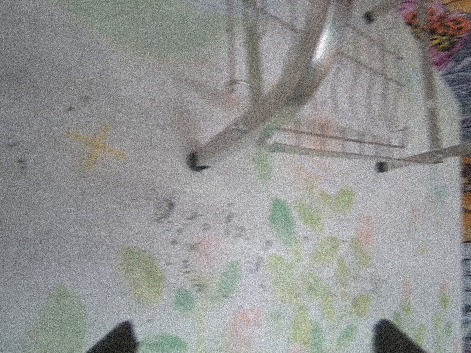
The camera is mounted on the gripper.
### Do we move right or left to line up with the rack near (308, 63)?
right

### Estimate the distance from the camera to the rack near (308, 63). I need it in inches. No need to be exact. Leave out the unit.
4

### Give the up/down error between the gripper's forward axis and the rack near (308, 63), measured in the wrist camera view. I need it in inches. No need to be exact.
3 up

